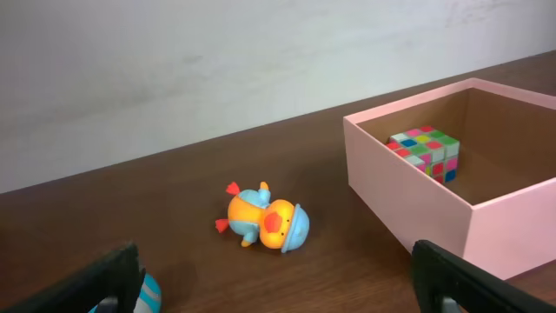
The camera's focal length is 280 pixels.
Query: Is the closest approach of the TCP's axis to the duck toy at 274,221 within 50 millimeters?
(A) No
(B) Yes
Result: (A) No
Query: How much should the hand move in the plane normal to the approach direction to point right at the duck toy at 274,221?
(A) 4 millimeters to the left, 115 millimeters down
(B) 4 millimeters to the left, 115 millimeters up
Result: (A) 4 millimeters to the left, 115 millimeters down
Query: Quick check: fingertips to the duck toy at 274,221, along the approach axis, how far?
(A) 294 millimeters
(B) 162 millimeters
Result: (B) 162 millimeters
